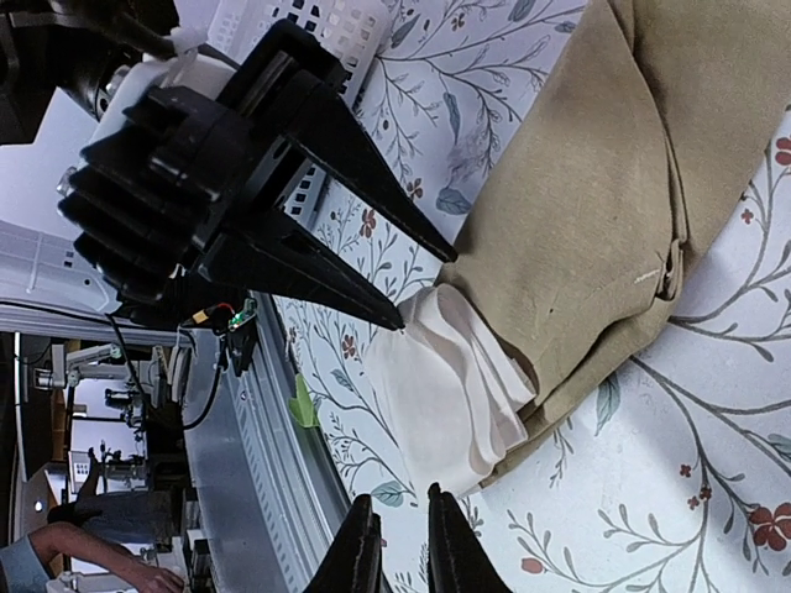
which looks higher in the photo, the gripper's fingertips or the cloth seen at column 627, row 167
the cloth seen at column 627, row 167
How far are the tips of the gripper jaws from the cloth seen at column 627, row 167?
117 mm
